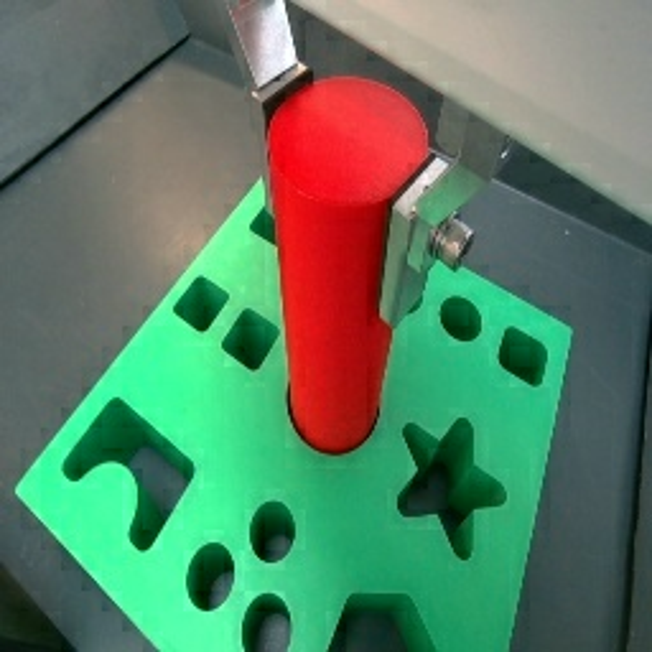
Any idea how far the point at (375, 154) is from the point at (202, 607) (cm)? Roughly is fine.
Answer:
~18 cm
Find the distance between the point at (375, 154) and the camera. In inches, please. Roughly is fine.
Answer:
~5 in
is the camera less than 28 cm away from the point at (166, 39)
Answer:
no
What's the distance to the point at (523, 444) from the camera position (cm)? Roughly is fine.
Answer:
~21 cm
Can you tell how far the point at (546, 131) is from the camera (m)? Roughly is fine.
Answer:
~0.07 m
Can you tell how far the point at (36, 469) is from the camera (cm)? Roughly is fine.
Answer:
~20 cm
